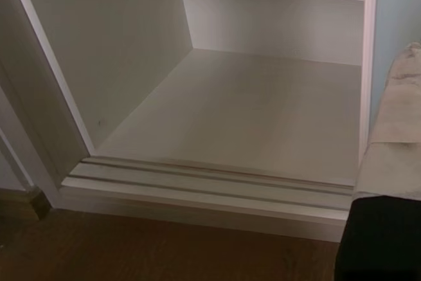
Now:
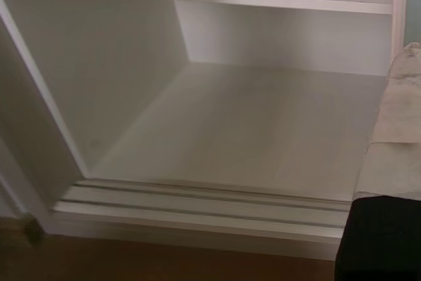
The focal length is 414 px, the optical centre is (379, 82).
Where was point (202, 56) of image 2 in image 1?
[205, 42]
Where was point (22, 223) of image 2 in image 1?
[30, 196]
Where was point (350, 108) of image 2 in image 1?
[349, 97]
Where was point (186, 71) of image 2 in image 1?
[190, 56]
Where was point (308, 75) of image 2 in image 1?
[309, 64]
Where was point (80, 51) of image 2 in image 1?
[90, 32]
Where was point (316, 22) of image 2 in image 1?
[318, 13]
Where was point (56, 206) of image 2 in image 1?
[63, 181]
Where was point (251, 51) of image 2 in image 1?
[254, 39]
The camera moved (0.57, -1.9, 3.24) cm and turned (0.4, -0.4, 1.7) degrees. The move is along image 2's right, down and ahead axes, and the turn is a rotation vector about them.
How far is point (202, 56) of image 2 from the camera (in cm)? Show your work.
Match in image 1: (205, 42)
Lens distortion: small
Corrected for the turn = (205, 42) rotated by (-0.4, 0.4, -1.7) degrees = (207, 50)
Parallax in y = 50 - 56 = -6 px, too small to triangulate
Depth: about 123.7 cm
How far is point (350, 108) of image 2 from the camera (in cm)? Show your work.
Match in image 1: (349, 97)
Lens distortion: small
Corrected for the turn = (349, 97) rotated by (-0.4, 0.4, -1.7) degrees = (352, 101)
Parallax in y = 101 - 108 = -7 px, too small to triangulate
Depth: about 109.6 cm
